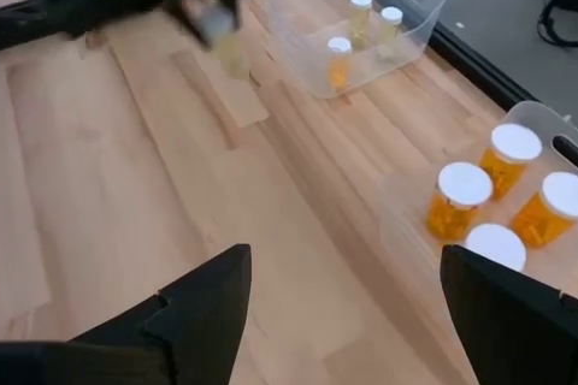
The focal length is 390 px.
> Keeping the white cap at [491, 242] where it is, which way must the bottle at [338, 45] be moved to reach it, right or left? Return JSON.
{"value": "right"}
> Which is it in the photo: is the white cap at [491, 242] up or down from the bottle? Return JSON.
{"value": "down"}
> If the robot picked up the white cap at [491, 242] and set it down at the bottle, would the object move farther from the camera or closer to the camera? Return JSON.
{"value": "farther"}
